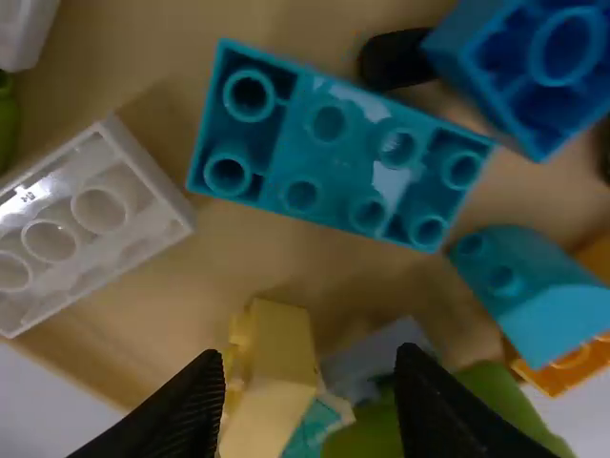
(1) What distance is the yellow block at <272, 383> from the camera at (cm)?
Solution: Roughly 10.4 cm.
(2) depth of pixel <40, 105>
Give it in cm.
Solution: Depth: 9.1 cm.
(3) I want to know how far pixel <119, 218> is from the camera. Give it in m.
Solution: Approximately 0.098 m.
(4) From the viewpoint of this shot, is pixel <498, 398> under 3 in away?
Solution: No.
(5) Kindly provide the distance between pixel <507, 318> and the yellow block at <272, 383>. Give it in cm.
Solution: Close to 6.8 cm.
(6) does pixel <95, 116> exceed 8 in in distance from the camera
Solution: No.
